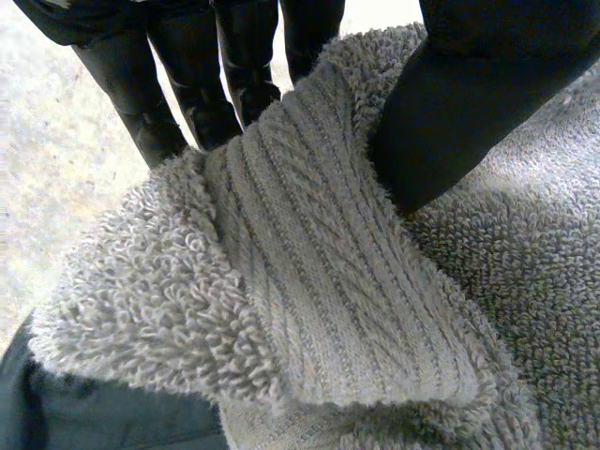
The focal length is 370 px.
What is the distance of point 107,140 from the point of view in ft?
1.689

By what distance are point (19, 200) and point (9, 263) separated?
86 mm

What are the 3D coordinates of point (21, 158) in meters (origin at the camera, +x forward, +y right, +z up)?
(0.472, -0.362, 0.090)

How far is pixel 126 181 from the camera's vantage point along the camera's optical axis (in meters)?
0.533

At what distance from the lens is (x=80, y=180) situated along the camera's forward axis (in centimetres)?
50.6

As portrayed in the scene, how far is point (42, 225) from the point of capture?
0.493 m

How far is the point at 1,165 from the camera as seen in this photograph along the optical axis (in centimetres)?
46.3

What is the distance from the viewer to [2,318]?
487 millimetres

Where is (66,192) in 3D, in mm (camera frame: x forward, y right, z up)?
(500, -322, 49)

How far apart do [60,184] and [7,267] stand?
0.420 ft

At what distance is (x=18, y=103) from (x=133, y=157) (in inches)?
5.72

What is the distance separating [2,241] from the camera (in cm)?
47.5

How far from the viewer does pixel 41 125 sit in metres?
0.476

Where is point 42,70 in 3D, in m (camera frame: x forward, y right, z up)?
(0.469, -0.332, 0.202)

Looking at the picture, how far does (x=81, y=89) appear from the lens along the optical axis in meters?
0.491
